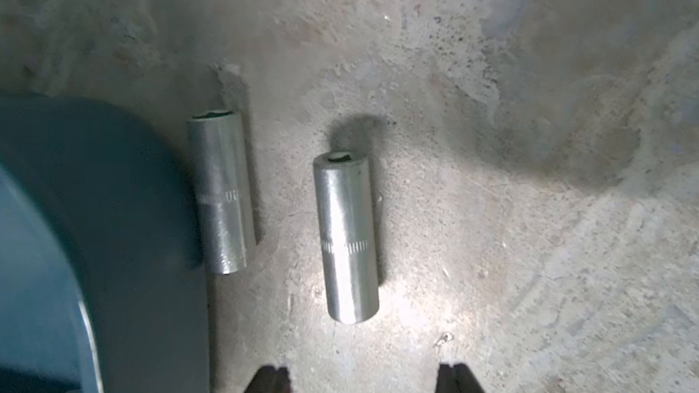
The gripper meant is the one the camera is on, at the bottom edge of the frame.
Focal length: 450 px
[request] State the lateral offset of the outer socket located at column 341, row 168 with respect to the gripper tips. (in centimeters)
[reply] left 0.4
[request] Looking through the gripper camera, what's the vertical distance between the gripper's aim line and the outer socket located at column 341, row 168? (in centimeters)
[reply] up 2.3
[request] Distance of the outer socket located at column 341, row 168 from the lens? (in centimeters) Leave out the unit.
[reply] 12.7
